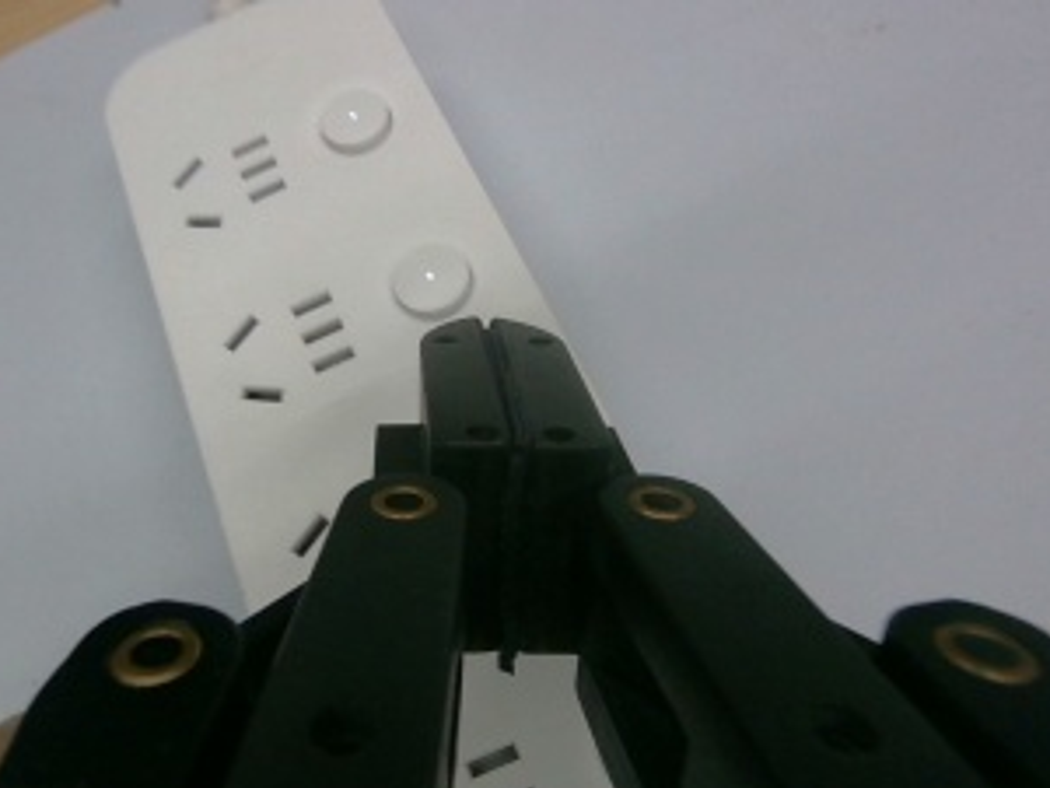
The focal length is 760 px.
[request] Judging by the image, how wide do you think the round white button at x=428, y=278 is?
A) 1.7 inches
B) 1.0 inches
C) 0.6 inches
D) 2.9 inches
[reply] C
